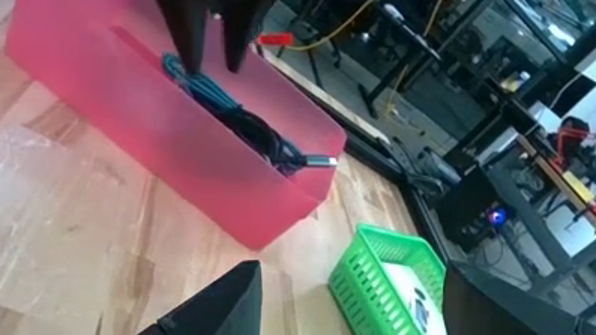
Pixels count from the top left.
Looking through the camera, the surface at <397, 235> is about 16.7 inches away.
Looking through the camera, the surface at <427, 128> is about 172.3 inches away.
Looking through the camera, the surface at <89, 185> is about 12.1 inches away.
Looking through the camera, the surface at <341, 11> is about 151.7 inches away.
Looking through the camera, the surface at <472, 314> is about 3.5 inches away.
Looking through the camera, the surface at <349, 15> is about 152.2 inches away.
